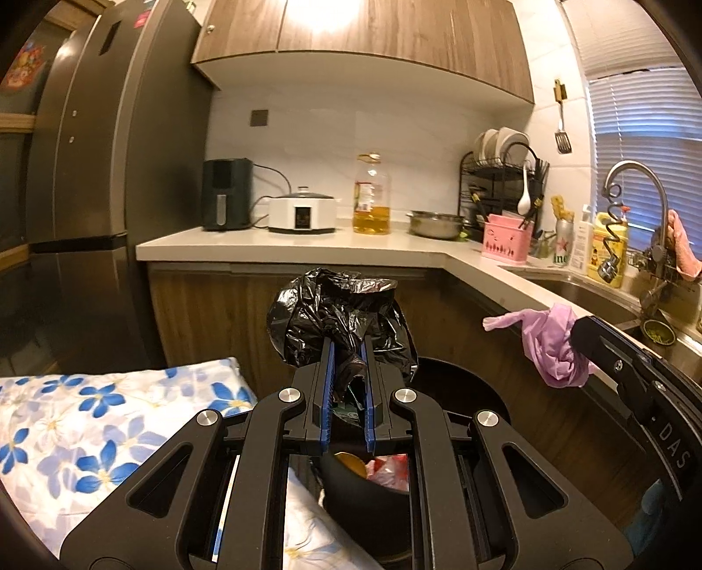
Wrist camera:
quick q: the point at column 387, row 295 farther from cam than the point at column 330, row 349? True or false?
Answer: True.
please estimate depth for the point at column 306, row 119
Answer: Close to 1.114 m.
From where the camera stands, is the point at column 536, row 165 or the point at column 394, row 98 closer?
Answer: Closer: the point at column 536, row 165
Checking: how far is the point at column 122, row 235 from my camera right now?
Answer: Its depth is about 0.584 m.
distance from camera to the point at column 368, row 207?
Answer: About 1.043 m from the camera.
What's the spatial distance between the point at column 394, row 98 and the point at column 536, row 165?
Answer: I'd say 0.759 m.
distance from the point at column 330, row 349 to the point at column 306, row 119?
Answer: About 1.299 m apart.
